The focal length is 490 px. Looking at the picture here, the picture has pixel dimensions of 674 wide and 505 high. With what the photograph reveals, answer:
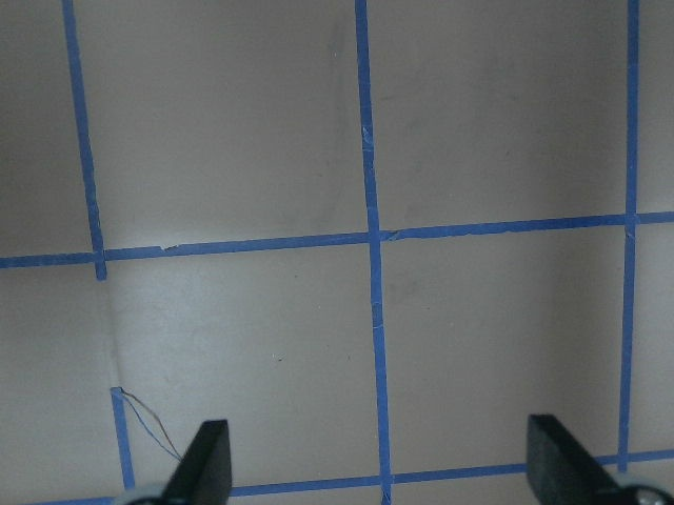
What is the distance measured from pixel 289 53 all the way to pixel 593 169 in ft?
0.954

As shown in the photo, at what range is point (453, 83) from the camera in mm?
427

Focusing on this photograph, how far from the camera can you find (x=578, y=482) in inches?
4.45

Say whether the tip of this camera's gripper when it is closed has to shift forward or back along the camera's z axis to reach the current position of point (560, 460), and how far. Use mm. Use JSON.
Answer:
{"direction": "back", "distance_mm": 38}

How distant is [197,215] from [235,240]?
0.130 feet

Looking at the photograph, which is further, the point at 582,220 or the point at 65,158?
the point at 582,220

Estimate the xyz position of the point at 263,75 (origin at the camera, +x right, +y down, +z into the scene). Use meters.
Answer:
(-0.064, -0.152, 0.419)

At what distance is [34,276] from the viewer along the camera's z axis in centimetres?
43.5

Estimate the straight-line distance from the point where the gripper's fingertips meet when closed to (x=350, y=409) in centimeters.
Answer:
32.2

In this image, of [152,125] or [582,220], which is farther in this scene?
[582,220]

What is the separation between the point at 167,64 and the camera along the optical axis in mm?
414

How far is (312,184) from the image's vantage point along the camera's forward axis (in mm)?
435

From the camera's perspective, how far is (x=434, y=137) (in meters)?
0.434

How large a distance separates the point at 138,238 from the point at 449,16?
332mm

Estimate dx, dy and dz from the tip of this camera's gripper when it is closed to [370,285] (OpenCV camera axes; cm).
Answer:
(1.7, -2.7, 29.1)

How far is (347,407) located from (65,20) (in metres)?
0.419

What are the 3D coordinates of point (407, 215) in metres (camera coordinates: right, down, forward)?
(0.061, -0.034, 0.443)

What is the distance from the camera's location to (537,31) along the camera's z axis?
0.424 m

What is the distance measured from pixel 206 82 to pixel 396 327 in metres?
0.275

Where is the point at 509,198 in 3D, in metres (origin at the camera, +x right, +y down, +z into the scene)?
(0.154, -0.049, 0.445)

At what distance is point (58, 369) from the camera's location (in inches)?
17.65

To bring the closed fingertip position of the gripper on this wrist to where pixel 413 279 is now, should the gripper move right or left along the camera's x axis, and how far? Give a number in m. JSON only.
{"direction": "right", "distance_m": 0.057}

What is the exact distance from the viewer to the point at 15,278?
1.424ft

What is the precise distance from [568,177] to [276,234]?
0.269m
